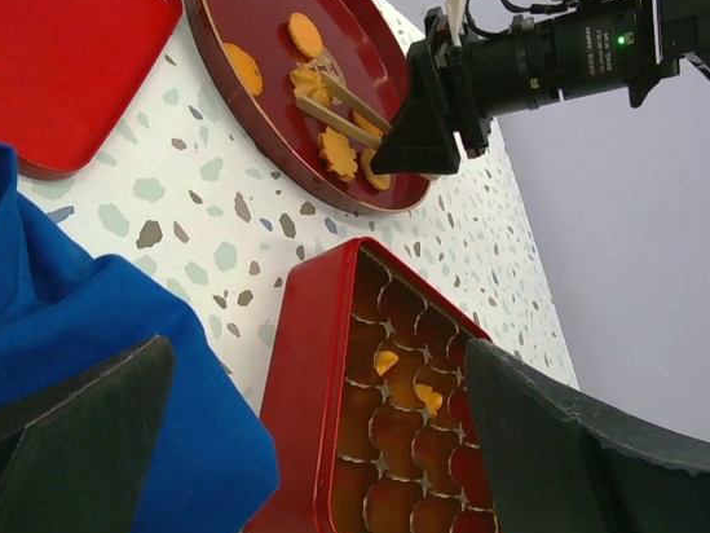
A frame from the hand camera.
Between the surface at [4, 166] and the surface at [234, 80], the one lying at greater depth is the surface at [234, 80].
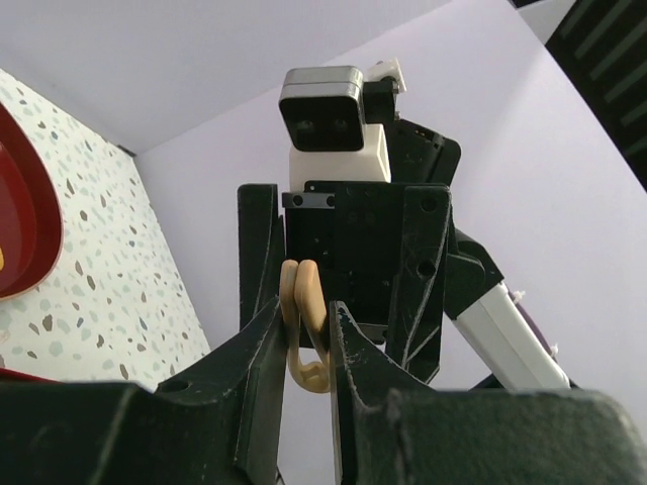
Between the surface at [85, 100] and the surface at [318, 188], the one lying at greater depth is the surface at [85, 100].
